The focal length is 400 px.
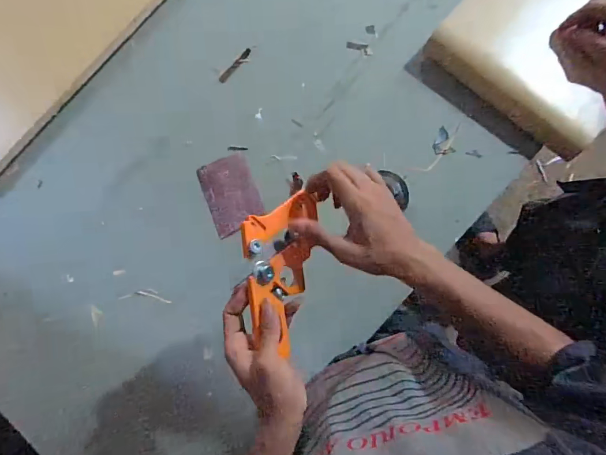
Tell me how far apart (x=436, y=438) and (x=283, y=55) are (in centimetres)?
64.3

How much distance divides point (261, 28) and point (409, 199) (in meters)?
0.399

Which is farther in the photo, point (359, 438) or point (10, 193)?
point (10, 193)

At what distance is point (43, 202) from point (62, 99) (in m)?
0.180

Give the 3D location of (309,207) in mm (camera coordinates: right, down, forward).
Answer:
(6, -22, 456)

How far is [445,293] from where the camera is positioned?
0.400 meters

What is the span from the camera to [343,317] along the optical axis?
74.4 centimetres

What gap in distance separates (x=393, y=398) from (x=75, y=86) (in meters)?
0.710

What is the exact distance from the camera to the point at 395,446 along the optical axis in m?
0.312

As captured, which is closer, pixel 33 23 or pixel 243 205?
pixel 243 205

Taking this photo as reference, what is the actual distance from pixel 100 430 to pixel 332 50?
28.91 inches

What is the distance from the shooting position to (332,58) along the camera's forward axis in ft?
2.383

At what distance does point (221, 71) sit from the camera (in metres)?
0.724

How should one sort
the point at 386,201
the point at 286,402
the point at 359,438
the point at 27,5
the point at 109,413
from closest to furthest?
the point at 359,438
the point at 286,402
the point at 386,201
the point at 109,413
the point at 27,5

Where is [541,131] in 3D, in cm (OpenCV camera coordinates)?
(36.7, -14.5, 64.6)

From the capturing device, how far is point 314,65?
723 mm

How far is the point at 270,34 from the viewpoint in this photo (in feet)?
2.418

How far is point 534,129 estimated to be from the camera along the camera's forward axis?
0.651 metres

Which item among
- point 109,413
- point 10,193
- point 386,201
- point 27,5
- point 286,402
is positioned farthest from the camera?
point 27,5

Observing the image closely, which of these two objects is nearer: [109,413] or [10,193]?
[109,413]

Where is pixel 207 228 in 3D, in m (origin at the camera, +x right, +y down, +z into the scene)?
(-0.166, 0.004, 0.699)

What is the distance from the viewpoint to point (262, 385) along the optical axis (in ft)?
1.236

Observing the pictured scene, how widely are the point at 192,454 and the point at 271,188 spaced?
447mm
